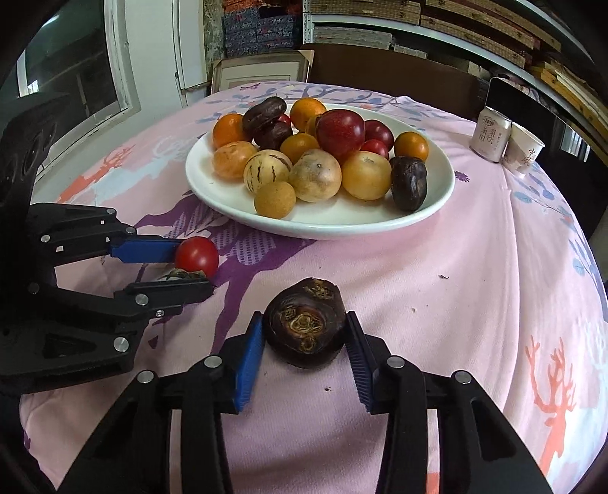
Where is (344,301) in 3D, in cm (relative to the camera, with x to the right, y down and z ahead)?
(2.3, 2.5, 13.6)

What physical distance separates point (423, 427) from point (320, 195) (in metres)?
0.15

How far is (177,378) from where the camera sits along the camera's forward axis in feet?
0.23

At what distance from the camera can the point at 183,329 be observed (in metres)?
0.12

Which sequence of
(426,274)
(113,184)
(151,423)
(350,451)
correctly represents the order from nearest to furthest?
(151,423)
(350,451)
(426,274)
(113,184)

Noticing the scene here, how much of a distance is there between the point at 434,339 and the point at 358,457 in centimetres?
7.9

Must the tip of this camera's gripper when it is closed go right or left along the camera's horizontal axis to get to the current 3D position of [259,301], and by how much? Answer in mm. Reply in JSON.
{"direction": "left", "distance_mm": 29}

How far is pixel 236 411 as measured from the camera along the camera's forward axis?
0.208 feet

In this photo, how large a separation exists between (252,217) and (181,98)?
58.61 inches

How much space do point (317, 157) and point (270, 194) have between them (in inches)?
1.65

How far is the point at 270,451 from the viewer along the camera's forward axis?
0.08m

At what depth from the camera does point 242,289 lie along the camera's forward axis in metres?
0.14

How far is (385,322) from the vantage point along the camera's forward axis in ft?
0.42

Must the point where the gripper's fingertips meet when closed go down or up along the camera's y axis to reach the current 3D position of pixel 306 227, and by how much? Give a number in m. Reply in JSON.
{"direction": "up", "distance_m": 0.053}

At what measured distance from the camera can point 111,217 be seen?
11.6 cm

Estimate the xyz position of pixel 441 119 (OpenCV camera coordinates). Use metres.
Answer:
(0.292, -0.300, 0.375)

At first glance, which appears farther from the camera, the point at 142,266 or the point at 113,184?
the point at 113,184

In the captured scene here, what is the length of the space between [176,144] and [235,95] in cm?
29.0

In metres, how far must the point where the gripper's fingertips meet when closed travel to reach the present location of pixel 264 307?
0.03

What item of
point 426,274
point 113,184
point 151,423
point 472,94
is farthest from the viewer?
point 472,94

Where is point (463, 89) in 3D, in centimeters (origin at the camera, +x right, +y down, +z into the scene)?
(71.1, -76.6, 66.1)

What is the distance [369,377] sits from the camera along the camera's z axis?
0.240 feet

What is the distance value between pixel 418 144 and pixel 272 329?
0.701ft

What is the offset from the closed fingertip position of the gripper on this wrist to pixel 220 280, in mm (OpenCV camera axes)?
(-57, -22, 17)

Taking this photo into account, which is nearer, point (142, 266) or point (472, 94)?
point (142, 266)

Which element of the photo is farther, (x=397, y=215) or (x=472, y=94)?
(x=472, y=94)

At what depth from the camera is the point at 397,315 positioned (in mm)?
130
